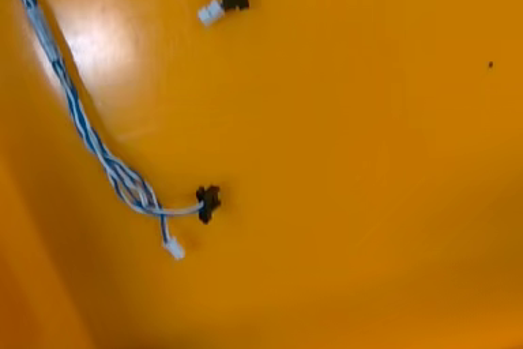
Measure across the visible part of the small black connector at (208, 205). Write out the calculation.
True size ≈ 1.3 cm
Edges: (208, 188), (208, 222)
Apparent size = 222 - 188 = 34 px
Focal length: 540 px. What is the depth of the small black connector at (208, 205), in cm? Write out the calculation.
Distance from the camera = focal length * true size / apparent size = 540 * 1.3 / 34 = 20.6 cm
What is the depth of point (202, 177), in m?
0.207
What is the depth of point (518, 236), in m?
0.207
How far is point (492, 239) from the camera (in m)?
0.208
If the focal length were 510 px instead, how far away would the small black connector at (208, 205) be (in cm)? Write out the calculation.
Distance from the camera = focal length * true size / apparent size = 510 * 1.3 / 34 = 19.5 cm
